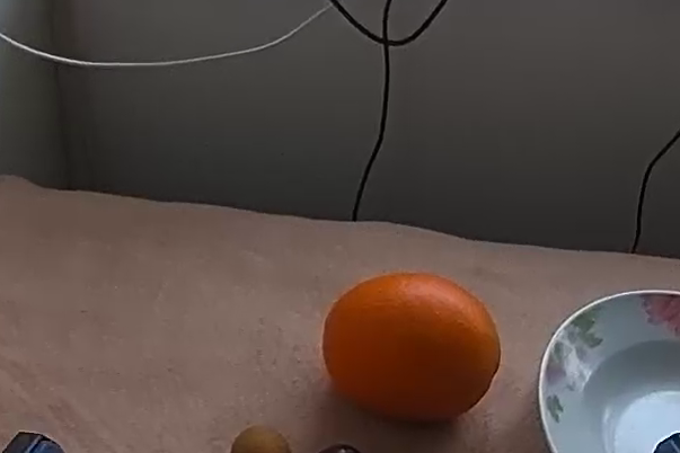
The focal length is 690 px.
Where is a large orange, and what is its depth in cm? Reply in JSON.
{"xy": [413, 351], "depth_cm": 27.4}
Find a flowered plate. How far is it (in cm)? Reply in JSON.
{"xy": [638, 371], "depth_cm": 32.2}
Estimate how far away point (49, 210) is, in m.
0.405
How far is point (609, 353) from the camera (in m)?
0.321
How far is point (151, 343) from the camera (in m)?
0.326
